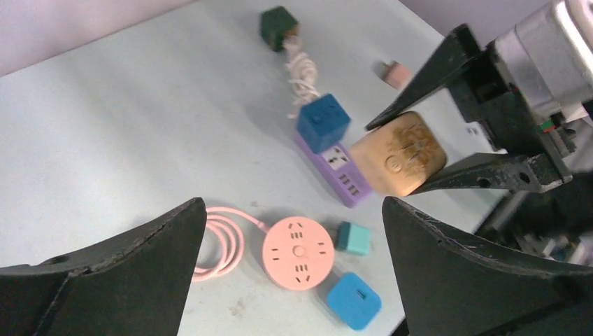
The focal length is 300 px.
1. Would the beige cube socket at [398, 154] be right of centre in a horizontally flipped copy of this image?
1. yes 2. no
2
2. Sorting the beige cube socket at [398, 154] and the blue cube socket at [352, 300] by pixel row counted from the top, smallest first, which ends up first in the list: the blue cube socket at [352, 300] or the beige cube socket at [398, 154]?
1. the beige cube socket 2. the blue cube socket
1
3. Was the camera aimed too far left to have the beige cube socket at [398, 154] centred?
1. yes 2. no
1
